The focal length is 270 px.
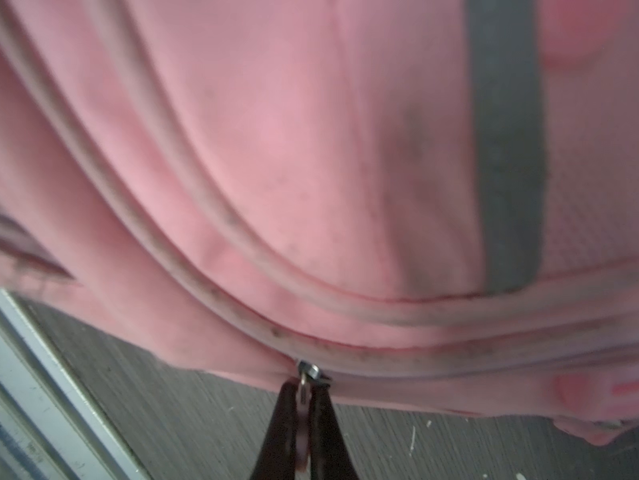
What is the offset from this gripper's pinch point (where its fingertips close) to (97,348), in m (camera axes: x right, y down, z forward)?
(-0.115, 0.005, 0.046)

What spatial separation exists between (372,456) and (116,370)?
0.508 ft

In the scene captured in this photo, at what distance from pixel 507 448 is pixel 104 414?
0.777 ft

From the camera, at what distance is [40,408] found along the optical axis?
147 mm

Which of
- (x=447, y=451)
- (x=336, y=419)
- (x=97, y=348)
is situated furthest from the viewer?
(x=447, y=451)

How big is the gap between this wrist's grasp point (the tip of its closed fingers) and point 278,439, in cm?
3.0

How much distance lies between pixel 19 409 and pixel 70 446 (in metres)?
0.04

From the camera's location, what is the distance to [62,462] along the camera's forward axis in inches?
6.15

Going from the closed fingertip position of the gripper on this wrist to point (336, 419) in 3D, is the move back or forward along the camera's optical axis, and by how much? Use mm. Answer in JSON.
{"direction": "back", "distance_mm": 20}

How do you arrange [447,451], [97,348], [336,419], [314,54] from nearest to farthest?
[314,54] → [336,419] → [97,348] → [447,451]

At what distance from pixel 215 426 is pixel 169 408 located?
1.10 inches

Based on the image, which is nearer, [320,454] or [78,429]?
[320,454]

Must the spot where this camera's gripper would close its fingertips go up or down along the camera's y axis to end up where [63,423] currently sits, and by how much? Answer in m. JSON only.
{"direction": "down", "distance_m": 0.051}

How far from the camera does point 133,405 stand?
14.9cm

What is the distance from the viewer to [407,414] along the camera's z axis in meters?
0.15

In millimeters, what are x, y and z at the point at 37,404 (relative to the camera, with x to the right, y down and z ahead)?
(-164, 89, 146)

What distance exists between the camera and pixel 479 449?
161 millimetres

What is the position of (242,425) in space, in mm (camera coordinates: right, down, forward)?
(-45, 101, 154)

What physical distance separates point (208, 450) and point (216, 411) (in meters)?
0.03

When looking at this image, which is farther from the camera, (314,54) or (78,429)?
(78,429)

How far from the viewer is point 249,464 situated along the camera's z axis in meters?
0.16

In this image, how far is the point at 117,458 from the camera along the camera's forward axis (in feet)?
0.52

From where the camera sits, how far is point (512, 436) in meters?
0.16

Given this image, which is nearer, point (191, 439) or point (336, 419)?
point (336, 419)

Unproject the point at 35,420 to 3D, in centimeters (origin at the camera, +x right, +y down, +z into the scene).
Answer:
(-16.8, 10.0, 14.8)

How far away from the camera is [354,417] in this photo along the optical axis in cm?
15.4

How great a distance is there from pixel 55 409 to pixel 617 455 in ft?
1.07
